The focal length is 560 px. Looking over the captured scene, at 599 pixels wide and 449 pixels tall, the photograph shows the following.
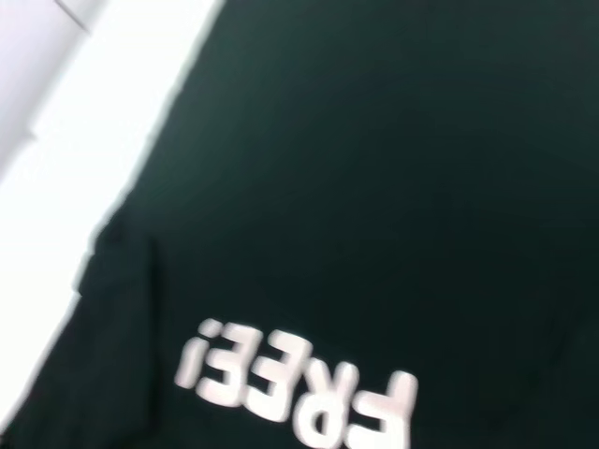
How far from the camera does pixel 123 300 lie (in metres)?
0.47

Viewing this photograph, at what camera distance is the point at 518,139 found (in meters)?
0.35

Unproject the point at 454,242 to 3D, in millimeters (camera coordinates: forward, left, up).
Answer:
(338, -89, -10)

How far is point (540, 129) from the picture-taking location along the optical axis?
1.144ft

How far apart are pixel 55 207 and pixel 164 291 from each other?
9.24 inches

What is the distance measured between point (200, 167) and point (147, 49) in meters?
0.26

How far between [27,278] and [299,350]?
13.46 inches

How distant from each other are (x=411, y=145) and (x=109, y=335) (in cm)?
27.7

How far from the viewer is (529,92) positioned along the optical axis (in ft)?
1.21

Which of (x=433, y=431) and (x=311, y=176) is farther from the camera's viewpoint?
(x=311, y=176)

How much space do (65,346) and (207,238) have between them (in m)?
0.15

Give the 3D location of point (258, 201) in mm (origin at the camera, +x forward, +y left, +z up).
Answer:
(447, 37, 19)

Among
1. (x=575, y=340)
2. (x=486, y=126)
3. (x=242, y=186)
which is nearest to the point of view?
(x=575, y=340)

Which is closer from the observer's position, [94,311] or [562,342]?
[562,342]

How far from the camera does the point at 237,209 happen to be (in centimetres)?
45.6

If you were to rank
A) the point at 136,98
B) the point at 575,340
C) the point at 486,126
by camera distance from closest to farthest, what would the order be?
the point at 575,340, the point at 486,126, the point at 136,98

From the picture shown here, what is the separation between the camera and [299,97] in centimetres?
48.9

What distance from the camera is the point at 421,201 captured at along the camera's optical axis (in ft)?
1.20

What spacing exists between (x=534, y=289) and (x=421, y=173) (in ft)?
0.37

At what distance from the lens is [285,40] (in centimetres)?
54.6

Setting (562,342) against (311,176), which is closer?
(562,342)

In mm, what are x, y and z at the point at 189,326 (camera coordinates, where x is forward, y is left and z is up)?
(415, 85, -74)

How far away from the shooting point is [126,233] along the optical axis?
0.51 metres
